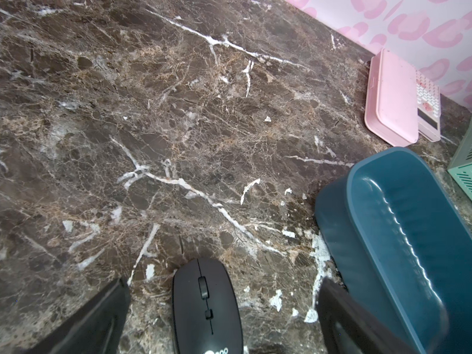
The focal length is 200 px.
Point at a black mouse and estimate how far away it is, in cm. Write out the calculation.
Position in the image: (207, 326)
Opposite edges: (173, 308), (237, 305)
Apparent size = √((237 - 173)² + (308 - 305)²) = 64 px
Actual size ≈ 5.4 cm
Distance from the camera = focal length · actual size / apparent size = 200 · 5.4 / 64 = 16.9 cm
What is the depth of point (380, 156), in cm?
24.0
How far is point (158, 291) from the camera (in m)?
0.183
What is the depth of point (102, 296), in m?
0.078
